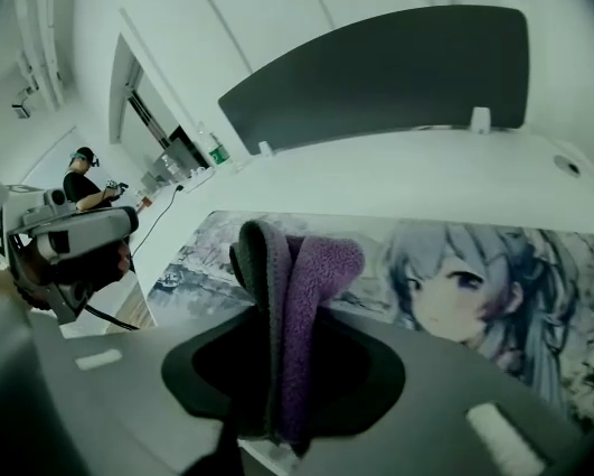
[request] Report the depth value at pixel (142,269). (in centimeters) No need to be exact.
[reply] Depth: 43 cm.
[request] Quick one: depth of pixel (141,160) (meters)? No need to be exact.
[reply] Depth: 1.64 m.
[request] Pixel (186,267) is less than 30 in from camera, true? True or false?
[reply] true
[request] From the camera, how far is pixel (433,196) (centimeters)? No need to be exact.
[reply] Roughly 20 cm.
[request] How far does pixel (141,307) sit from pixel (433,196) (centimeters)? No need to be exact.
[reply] They're about 278 cm apart.
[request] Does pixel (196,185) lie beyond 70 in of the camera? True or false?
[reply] false
